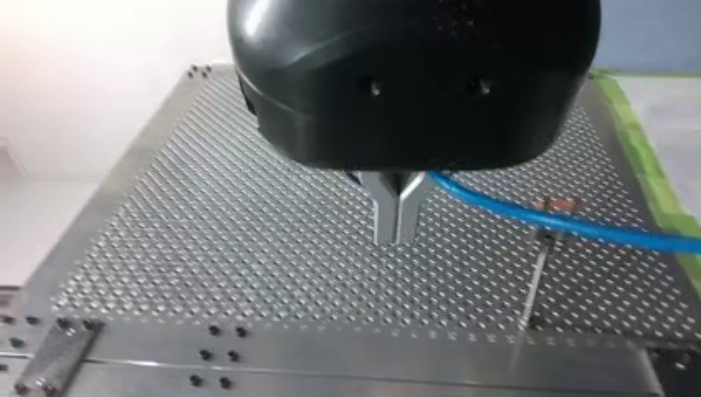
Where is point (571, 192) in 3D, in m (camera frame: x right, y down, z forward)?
(0.300, -0.030, 0.704)

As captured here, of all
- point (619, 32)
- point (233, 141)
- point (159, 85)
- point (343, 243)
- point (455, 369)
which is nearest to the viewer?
point (455, 369)

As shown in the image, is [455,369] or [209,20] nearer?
[455,369]

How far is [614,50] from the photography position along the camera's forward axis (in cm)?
102.1

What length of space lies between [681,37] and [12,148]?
2187mm

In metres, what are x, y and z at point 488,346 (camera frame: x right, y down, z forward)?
(0.136, 0.136, 0.518)

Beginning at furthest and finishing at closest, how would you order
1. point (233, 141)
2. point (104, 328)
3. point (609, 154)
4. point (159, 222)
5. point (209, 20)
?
point (209, 20), point (233, 141), point (609, 154), point (159, 222), point (104, 328)

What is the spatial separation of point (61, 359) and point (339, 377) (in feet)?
0.95

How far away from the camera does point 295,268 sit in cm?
61.4

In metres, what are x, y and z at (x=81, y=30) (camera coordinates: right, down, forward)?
(-0.882, -0.590, 1.619)

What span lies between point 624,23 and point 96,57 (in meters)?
1.55

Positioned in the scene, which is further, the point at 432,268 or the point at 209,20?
the point at 209,20

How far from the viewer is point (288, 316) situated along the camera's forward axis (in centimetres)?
55.9

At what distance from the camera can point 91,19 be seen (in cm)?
159.3

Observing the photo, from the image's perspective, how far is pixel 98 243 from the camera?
0.66 meters

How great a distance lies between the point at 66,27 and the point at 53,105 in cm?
32.2

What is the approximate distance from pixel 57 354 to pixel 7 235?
1.58 metres

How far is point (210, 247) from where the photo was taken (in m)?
0.65

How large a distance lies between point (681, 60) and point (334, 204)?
0.80m

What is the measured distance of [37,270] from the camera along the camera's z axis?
629mm

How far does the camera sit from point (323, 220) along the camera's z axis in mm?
681

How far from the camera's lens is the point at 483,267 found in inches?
23.79

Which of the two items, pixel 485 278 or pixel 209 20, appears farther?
pixel 209 20
